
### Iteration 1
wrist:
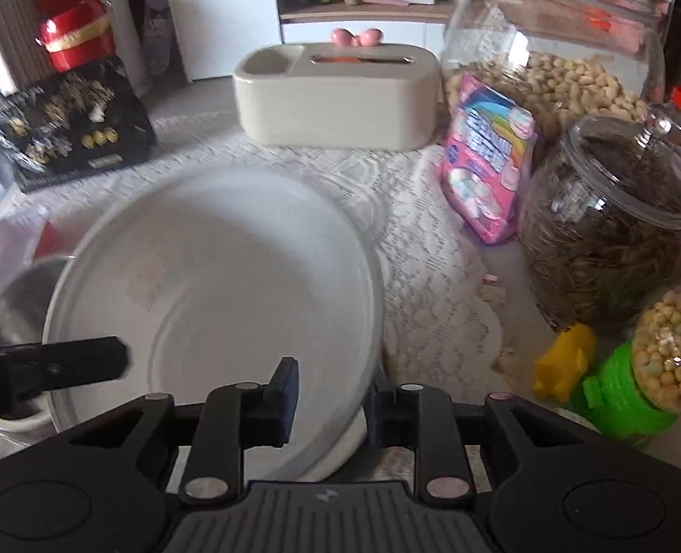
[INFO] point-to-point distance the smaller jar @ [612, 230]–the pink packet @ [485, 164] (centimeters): 15.9
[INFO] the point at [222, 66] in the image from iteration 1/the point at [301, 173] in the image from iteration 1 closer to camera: point at [301, 173] in the image from iteration 1
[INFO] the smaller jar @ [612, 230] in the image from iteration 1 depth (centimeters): 23.9

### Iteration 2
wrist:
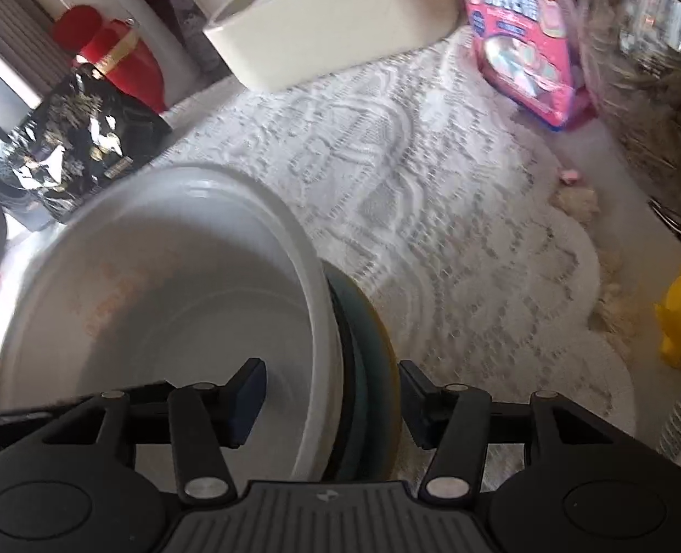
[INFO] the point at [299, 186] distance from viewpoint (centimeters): 30.2
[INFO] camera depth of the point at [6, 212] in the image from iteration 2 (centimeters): 179.3
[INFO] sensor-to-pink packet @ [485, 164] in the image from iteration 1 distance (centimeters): 37.0
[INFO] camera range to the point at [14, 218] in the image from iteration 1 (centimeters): 40.9
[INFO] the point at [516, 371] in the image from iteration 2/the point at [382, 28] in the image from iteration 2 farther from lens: point at [382, 28] in the image from iteration 2
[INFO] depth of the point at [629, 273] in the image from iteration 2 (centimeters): 16.4
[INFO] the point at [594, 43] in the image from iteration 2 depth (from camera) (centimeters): 14.3
